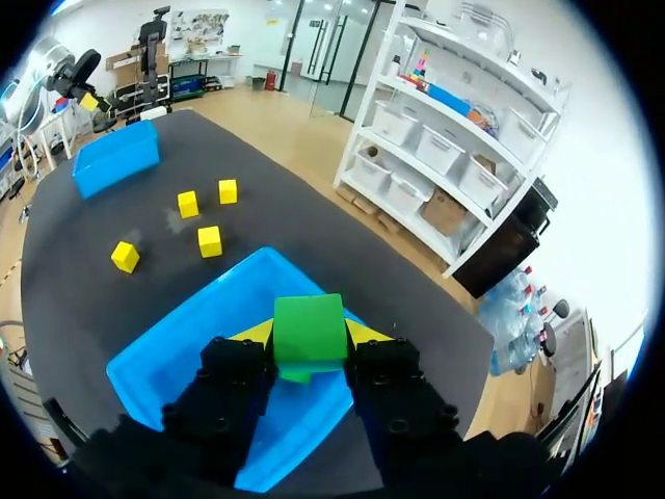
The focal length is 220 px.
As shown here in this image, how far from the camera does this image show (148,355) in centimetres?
15.2

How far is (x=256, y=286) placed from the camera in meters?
0.263

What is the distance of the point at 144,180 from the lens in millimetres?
348

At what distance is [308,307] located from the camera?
0.104 m

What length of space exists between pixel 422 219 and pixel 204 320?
157.3 centimetres

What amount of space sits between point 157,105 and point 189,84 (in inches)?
46.35

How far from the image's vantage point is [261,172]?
17.52 inches

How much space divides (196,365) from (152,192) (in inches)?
13.34

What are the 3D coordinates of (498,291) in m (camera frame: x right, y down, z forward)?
(1.293, 0.351, 1.177)

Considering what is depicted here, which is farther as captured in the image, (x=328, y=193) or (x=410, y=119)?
(x=328, y=193)

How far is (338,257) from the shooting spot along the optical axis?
0.347 m

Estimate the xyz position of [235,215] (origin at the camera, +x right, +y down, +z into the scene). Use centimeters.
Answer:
(-14.3, -4.7, 35.2)

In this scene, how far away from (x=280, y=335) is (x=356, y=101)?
134.85 inches

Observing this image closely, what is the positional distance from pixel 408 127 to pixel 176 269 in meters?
1.363

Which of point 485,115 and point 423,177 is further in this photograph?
point 423,177

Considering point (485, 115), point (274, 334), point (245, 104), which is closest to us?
point (274, 334)

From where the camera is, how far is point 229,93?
2.827 m

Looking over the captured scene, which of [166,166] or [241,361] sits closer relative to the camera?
[241,361]

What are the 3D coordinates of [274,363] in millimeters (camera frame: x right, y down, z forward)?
(-20, 54, 87)

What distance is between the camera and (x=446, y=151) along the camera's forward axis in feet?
3.436

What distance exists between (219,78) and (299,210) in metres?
3.958

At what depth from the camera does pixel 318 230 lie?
1.230ft

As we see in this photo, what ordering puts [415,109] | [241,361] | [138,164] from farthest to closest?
1. [415,109]
2. [138,164]
3. [241,361]
